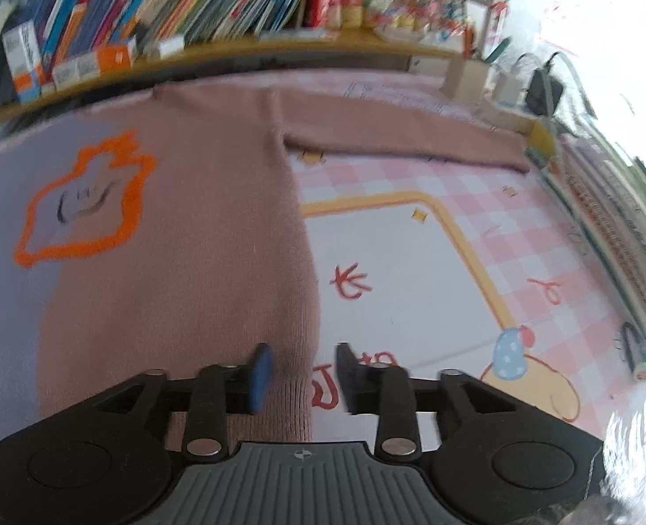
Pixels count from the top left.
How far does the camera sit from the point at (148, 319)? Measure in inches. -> 6.8 inches
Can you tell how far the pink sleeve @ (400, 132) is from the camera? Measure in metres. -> 0.328 metres
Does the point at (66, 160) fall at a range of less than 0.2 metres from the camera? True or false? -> false
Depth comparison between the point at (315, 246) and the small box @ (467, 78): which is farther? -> the small box @ (467, 78)
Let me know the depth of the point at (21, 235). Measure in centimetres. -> 20.5 centimetres
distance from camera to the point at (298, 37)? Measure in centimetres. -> 43.4 centimetres
